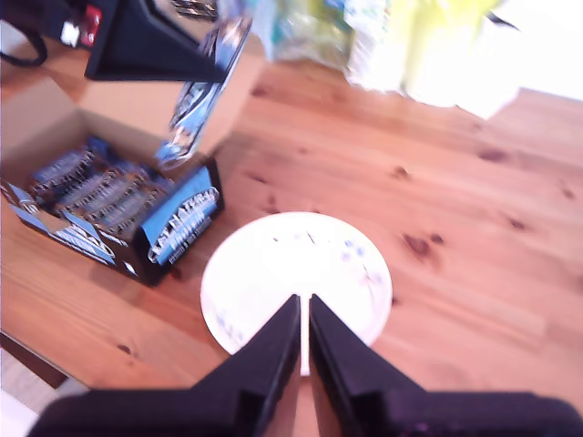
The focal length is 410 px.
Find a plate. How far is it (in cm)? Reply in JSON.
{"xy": [286, 254], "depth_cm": 47.8}
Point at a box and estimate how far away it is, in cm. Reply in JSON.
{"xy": [126, 114], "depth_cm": 52.9}
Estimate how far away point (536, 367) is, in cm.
39.4
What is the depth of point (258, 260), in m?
0.471
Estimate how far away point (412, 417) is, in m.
0.053
